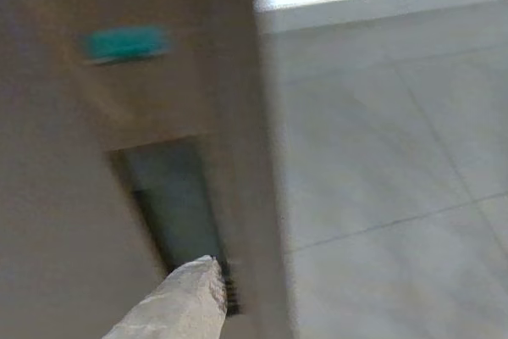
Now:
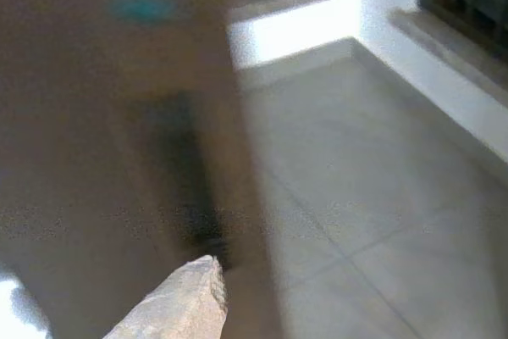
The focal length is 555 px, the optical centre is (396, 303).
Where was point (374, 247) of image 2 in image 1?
[503, 197]
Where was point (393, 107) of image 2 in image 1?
out of view
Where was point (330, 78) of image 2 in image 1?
[492, 17]
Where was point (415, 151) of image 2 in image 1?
out of view
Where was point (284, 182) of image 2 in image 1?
[428, 114]
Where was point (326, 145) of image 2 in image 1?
[475, 85]
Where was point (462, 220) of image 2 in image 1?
out of view
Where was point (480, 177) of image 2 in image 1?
out of view
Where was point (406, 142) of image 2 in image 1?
out of view
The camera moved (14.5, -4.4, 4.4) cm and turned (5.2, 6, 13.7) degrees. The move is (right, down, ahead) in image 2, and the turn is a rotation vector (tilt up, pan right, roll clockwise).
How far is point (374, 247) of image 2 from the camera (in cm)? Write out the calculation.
In image 1: (503, 197)
Lens distortion: small
With the camera's turn undone = (503, 197) rotated by (-5.2, -6, -13.7) degrees = (422, 234)
Disparity in x = 422 - 374 = 48 px
Pixels from centre = 422 - 396 = 26 px
Depth = (focal length * move right - pixels from centre * move ahead) / disparity = (555 * 14.5 - 26 * 4.4) / 48 = (8047.5 - 114.4) / 48 = 7933.1 / 48 = 165.3 cm
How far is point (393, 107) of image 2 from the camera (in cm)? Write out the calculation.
In image 1: out of view, so can't triangulate
Depth by eye ~ 197.9 cm
